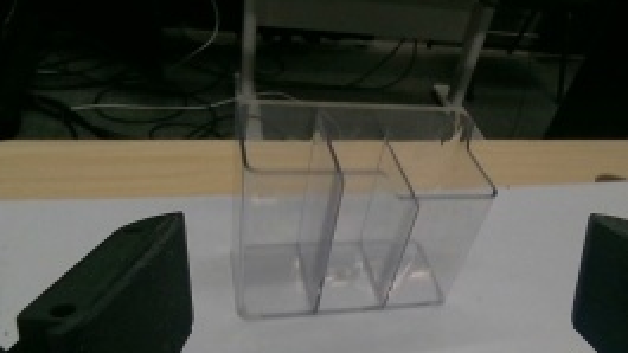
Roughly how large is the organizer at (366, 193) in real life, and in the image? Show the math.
True span ~ 12.7 cm
Edges: (236, 208), (484, 217)
Span in pixels = sqrt((484 - 236)**2 + (217 - 208)**2) = 248 px
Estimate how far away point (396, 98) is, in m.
1.755
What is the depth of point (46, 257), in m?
0.288
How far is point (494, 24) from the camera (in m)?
2.180
